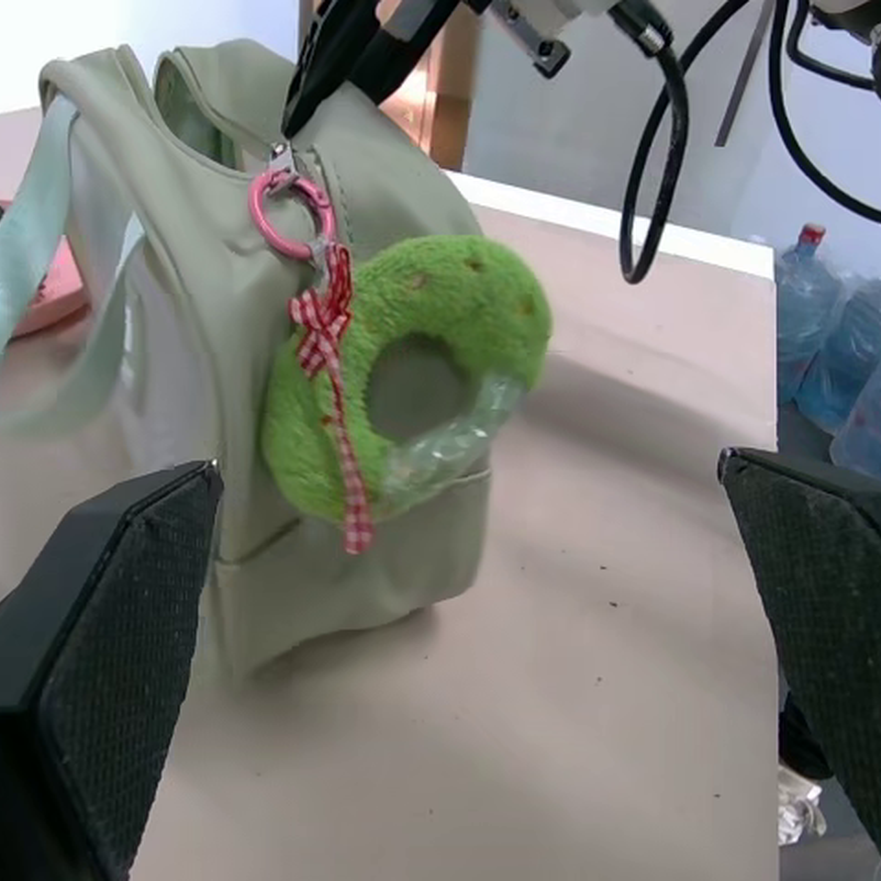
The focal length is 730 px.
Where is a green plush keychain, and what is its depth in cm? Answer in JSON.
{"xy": [459, 292], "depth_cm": 17.4}
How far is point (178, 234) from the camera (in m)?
0.17
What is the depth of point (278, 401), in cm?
17.3
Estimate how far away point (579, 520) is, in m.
0.32
